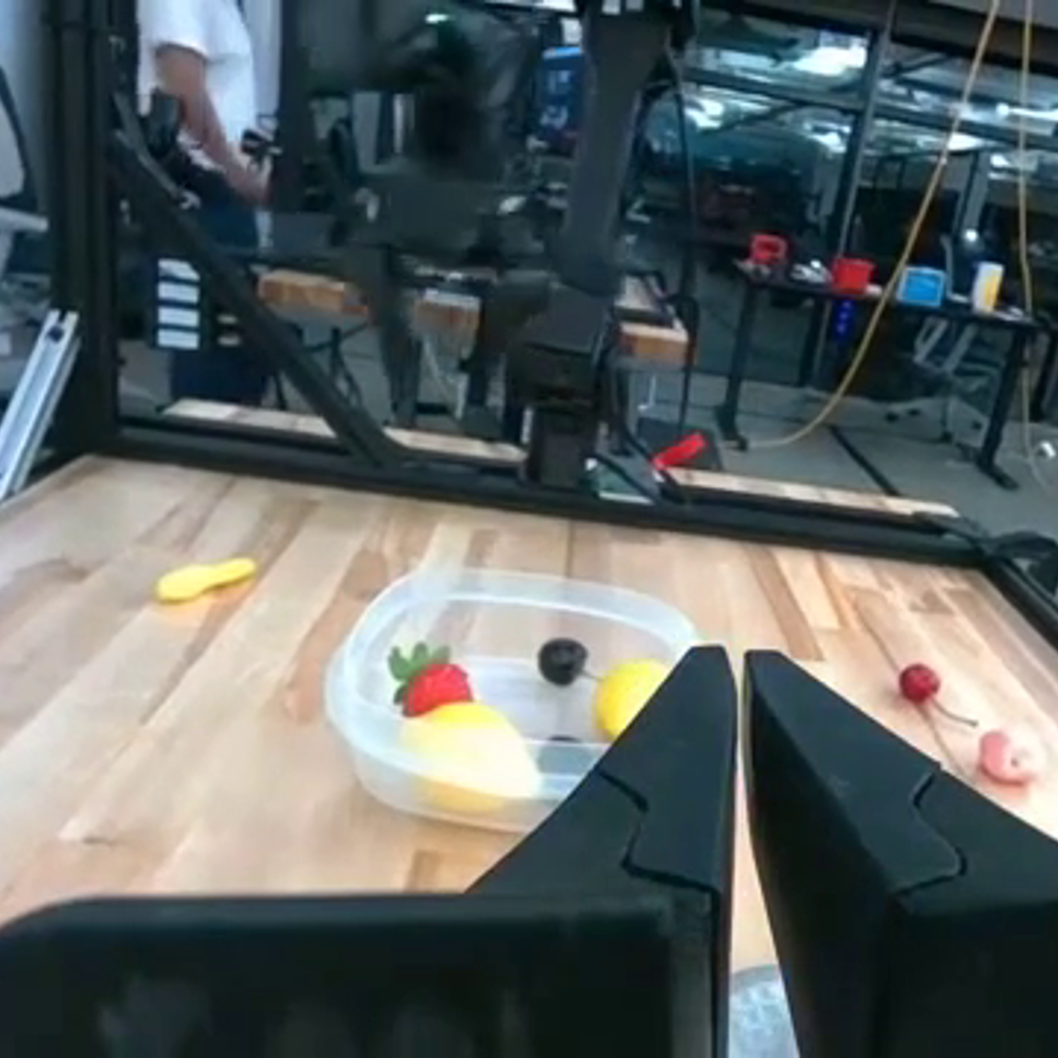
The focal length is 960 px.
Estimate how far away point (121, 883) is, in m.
0.344
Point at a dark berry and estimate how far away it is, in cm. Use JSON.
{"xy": [565, 656], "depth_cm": 51.3}
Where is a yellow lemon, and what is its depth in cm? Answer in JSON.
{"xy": [480, 774], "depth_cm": 38.0}
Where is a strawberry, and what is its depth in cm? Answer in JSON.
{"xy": [433, 686], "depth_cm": 43.0}
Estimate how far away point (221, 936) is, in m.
0.035
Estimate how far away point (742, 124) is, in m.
4.241
